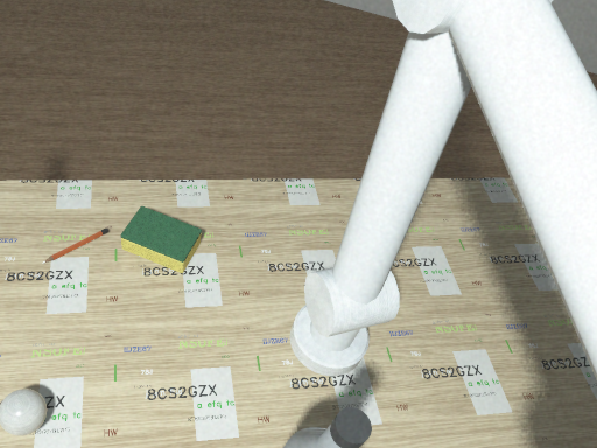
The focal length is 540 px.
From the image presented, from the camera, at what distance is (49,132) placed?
196.9 centimetres

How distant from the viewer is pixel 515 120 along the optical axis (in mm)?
380

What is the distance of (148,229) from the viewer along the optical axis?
84.5 centimetres

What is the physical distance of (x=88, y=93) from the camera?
2.149 meters

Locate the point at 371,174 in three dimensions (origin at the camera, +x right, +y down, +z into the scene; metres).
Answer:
(0.074, -0.050, 0.572)

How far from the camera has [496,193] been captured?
112.9cm

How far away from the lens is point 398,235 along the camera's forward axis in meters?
0.610

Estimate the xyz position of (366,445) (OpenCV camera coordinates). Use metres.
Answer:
(0.092, 0.301, 0.736)

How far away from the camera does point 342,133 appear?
90.72 inches

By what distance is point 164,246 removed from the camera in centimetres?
83.0

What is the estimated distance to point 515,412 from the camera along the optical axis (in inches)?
32.24

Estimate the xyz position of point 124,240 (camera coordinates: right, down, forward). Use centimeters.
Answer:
(-27.6, 2.7, 83.3)
